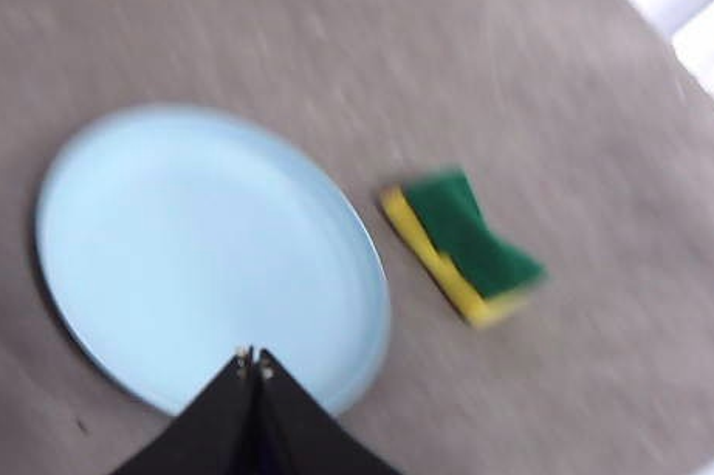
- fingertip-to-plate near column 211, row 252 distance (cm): 27.0
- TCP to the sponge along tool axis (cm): 30.7
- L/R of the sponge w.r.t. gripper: right
